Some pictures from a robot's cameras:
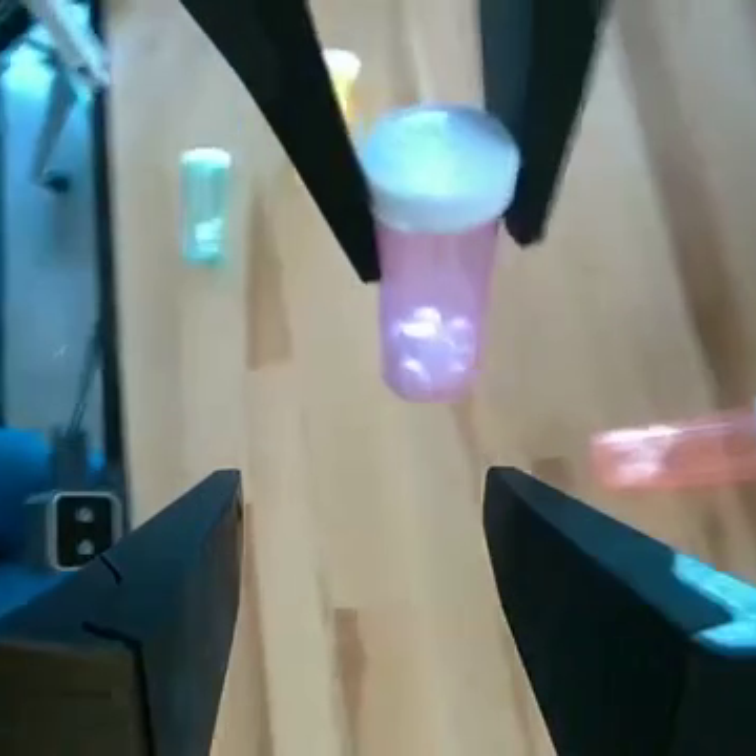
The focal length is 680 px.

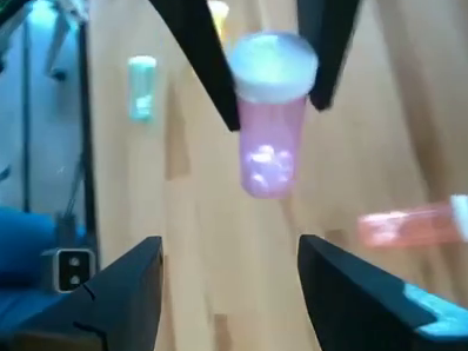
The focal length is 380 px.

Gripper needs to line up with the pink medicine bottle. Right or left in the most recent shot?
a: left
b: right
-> b
